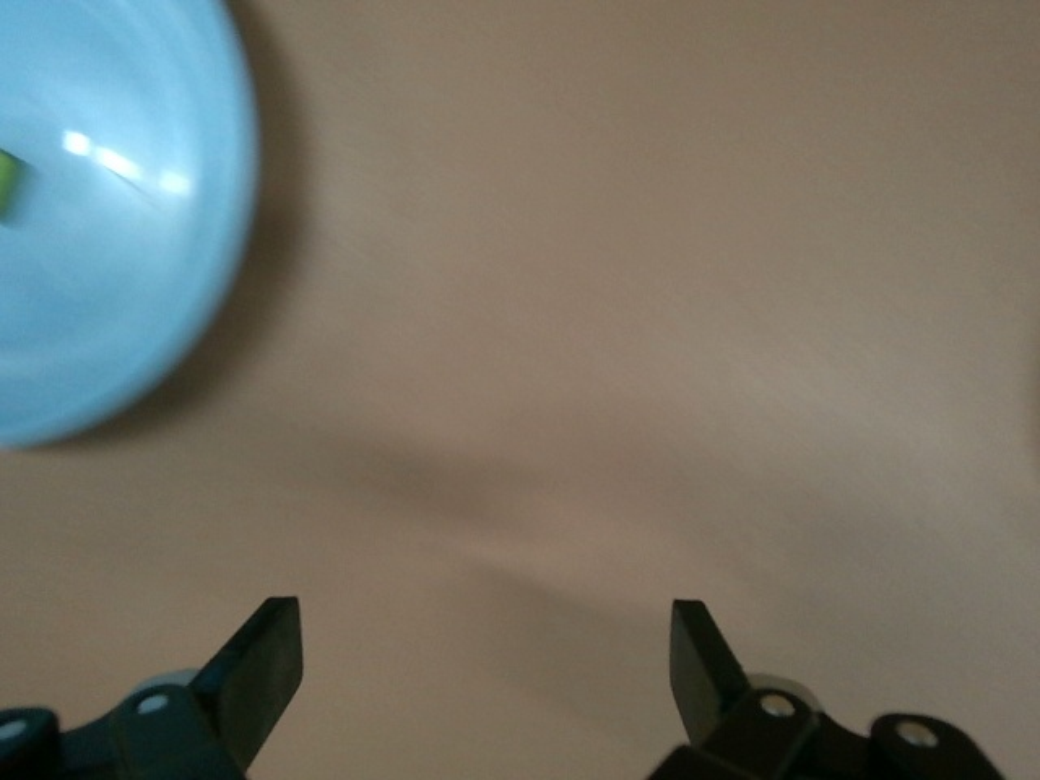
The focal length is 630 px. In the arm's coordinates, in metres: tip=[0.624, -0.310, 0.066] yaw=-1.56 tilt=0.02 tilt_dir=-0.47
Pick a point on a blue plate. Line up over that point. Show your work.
Blue plate: at (127, 117)
Spot straight below the gripper: (495, 551)
Gap right in the image ≈ -0.122 m
Gap up in the image ≈ 0.156 m
Image right, in the arm's axes = (cos(yaw), sin(yaw)) = (cos(-1.56), sin(-1.56)) = (0.011, -1.000)
Image up, in the arm's axes = (-sin(yaw), cos(yaw)) = (1.000, 0.011)
Move = gap right * image right + gap up * image up = -0.122 * (0.011, -1.000) + 0.156 * (1.000, 0.011) = (0.155, 0.124) m
New position = tip + move = (0.624, -0.310) + (0.155, 0.124) = (0.779, -0.186) m
Distance to move = sqrt(0.155^2 + 0.124^2) = 0.198 m
Lined up before the move (within 0.02 m)? 0.198 >= 0.02, so no
